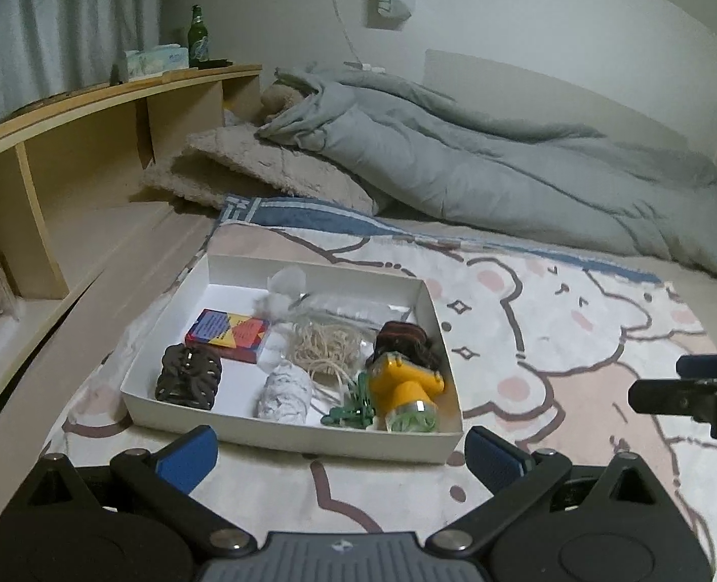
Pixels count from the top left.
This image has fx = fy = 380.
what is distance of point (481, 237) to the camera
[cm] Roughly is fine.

Somewhere near 81 centimetres.

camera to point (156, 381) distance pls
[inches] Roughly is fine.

I'd say 14 inches.

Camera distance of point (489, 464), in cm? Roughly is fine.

That's 11 centimetres.

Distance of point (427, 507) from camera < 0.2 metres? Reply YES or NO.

NO

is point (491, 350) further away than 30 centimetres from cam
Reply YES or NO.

YES

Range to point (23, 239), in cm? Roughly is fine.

The camera is 39 centimetres from point (23, 239).

